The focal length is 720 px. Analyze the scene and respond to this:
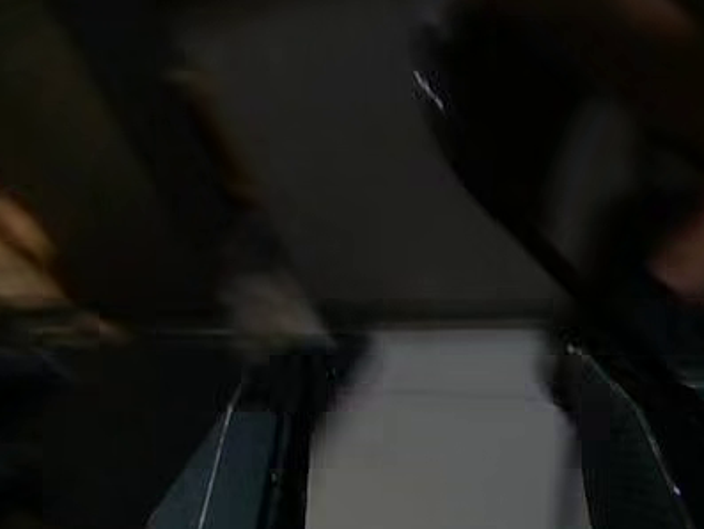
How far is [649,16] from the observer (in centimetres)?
66.7

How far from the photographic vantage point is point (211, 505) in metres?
0.074

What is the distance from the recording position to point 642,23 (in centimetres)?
66.7

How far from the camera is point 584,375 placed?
4.28 inches

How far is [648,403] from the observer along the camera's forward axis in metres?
0.093

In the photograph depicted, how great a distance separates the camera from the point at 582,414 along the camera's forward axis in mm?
110
